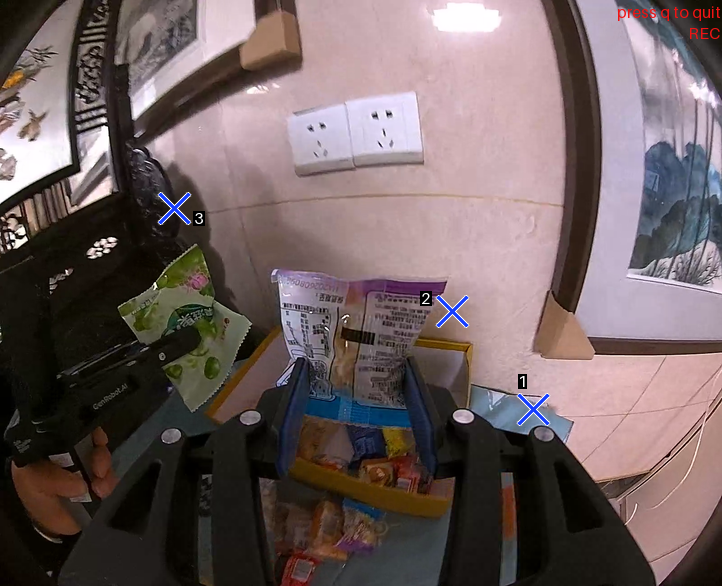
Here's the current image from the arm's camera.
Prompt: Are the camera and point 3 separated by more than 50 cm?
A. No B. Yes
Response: A

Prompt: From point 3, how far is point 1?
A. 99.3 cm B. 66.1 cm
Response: B

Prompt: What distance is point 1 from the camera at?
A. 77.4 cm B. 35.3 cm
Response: B

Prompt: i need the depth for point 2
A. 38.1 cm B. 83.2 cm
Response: A

